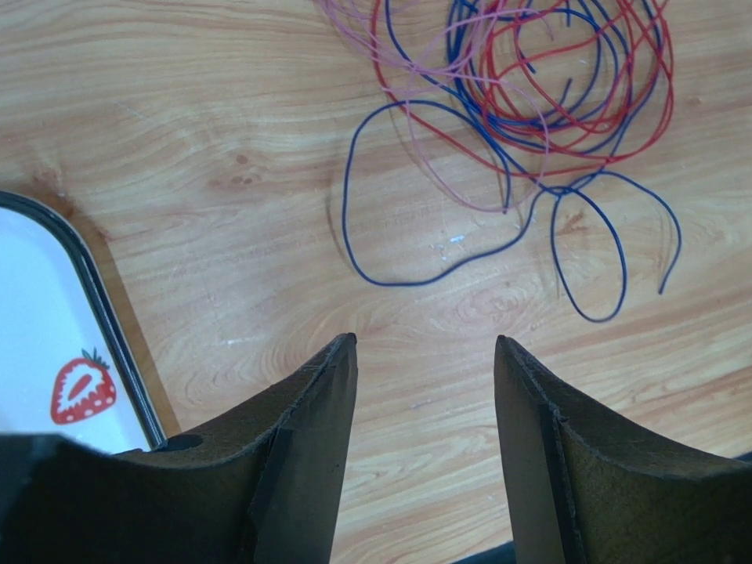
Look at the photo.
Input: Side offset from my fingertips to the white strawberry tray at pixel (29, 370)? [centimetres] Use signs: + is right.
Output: -20.2
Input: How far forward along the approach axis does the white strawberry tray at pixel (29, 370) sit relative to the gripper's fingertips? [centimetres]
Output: 4.8
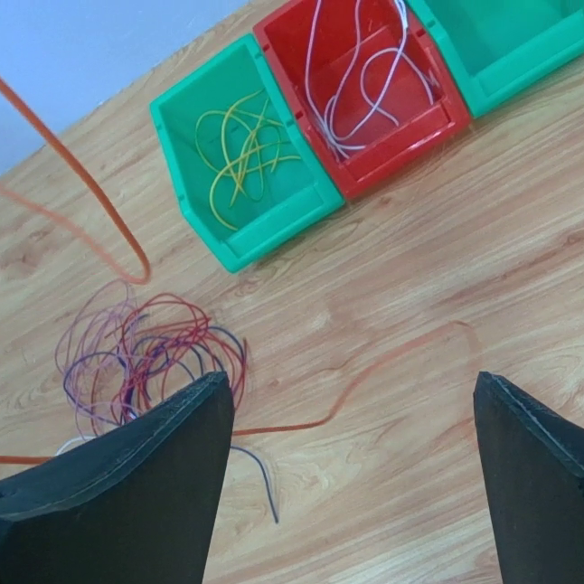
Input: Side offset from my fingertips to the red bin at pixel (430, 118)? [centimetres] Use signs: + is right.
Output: 6.1
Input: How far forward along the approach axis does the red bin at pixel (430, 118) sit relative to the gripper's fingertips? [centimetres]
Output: 33.8
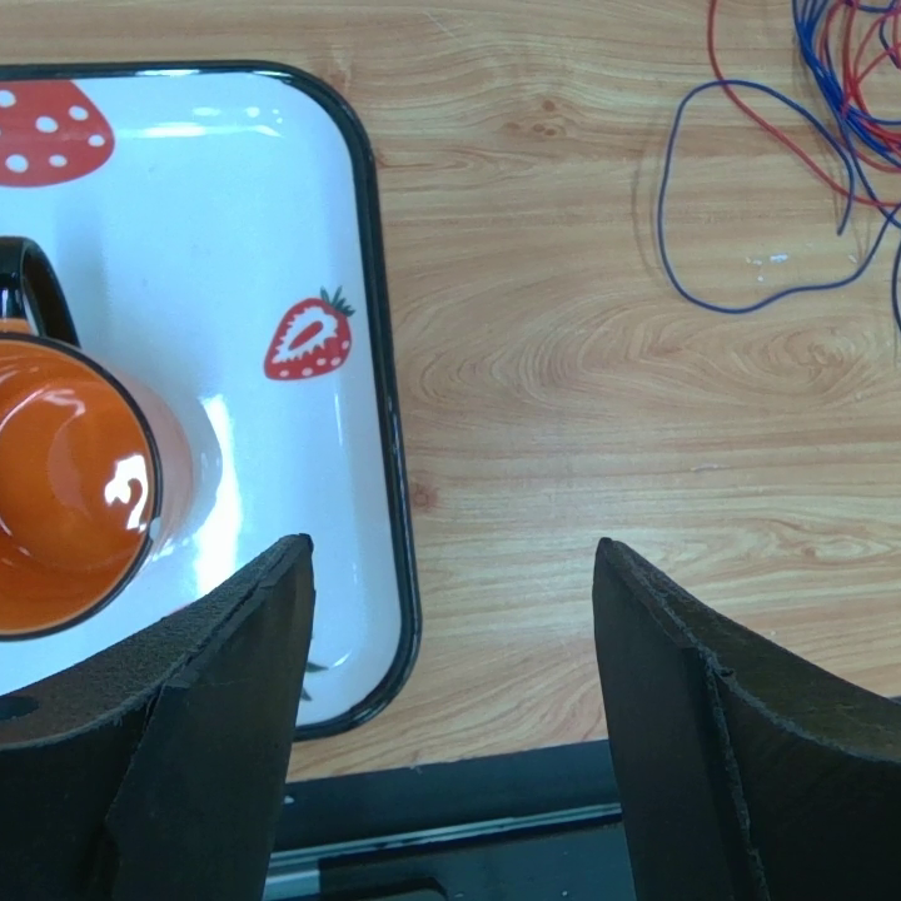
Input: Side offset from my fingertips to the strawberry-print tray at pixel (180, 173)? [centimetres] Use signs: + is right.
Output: -11.0
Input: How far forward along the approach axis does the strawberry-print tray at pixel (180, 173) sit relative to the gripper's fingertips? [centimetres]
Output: 20.9
